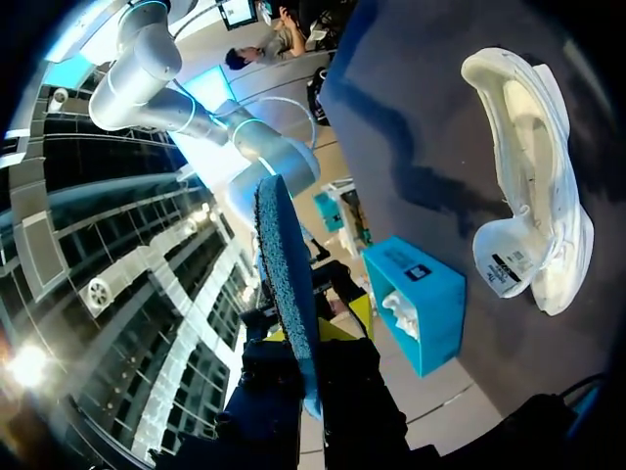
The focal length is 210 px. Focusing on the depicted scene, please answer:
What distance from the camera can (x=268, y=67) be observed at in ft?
4.25

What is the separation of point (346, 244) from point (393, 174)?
1.80 meters

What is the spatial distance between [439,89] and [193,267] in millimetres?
6083

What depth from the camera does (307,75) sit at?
161.6cm

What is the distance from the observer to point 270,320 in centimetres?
22.7

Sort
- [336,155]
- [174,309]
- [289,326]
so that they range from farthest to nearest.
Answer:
[174,309]
[336,155]
[289,326]

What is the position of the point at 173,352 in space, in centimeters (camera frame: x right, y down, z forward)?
(-282.2, 229.5, 307.6)

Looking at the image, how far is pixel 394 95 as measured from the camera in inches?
13.26

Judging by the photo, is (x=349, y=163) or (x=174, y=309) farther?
(x=174, y=309)

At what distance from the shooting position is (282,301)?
2.62 inches

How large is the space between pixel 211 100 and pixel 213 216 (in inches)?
219.06

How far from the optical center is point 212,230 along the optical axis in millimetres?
6229

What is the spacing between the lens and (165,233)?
159.08 inches

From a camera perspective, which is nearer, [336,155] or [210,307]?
[336,155]

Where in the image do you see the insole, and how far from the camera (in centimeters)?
[286,284], 6.6 centimeters

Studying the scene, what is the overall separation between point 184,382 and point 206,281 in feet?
9.17

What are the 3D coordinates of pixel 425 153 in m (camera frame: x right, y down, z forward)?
(0.232, -0.175, 0.348)

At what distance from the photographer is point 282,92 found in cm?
167.7
